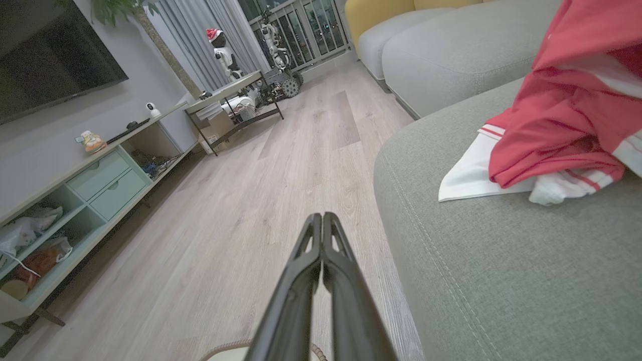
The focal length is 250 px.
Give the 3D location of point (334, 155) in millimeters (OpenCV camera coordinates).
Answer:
(71, -132, 1342)

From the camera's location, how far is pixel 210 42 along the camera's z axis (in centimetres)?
298.1

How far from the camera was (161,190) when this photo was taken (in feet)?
6.978

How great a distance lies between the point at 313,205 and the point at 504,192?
2.662 feet

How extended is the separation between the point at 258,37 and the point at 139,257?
3.165 metres

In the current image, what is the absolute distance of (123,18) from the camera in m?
2.338

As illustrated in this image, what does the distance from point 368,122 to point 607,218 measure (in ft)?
4.504

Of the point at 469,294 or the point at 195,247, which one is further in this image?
the point at 195,247

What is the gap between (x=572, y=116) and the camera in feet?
0.650

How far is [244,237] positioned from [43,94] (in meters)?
1.690

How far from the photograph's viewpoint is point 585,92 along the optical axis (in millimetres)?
185

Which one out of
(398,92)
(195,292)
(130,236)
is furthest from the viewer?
(130,236)

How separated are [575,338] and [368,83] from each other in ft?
7.282

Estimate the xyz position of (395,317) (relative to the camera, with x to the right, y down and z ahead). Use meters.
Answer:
(0.166, 0.306, 0.560)

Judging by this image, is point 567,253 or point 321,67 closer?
point 567,253

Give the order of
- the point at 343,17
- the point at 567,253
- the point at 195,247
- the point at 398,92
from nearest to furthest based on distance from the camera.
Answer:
the point at 567,253
the point at 195,247
the point at 398,92
the point at 343,17

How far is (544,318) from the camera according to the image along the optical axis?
179 millimetres

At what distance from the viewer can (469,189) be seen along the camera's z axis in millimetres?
286

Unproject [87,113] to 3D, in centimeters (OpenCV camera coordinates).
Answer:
(-173.0, -49.2, 180.0)

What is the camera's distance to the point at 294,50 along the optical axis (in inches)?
140.70

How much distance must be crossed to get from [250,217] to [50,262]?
41.79 inches

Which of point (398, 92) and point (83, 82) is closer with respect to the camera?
point (398, 92)

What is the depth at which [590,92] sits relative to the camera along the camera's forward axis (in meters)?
0.180
